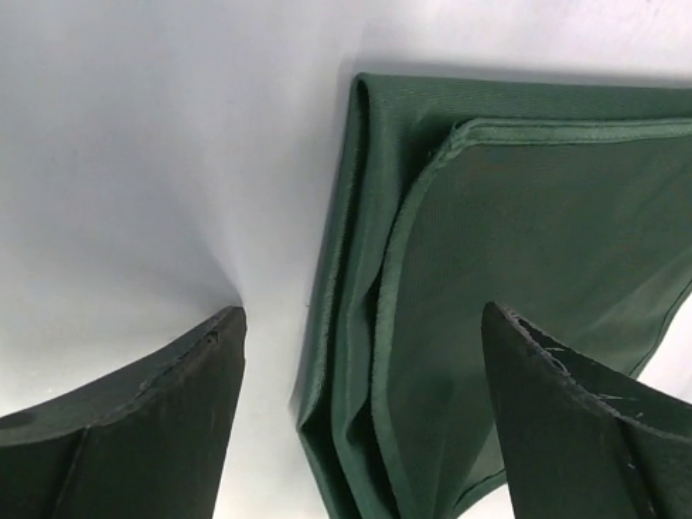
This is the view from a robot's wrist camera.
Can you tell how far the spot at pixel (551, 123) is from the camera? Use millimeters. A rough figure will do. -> 151 mm.
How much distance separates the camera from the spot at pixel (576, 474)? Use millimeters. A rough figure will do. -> 83 mm.
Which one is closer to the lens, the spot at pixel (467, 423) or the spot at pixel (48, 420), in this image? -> The spot at pixel (48, 420).
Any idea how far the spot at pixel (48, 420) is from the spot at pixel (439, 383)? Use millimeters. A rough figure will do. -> 152 mm.
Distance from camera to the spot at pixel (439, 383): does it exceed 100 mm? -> Yes.
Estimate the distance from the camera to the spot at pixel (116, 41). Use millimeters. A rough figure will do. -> 93 mm.
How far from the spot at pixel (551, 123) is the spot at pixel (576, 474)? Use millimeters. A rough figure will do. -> 101 mm.
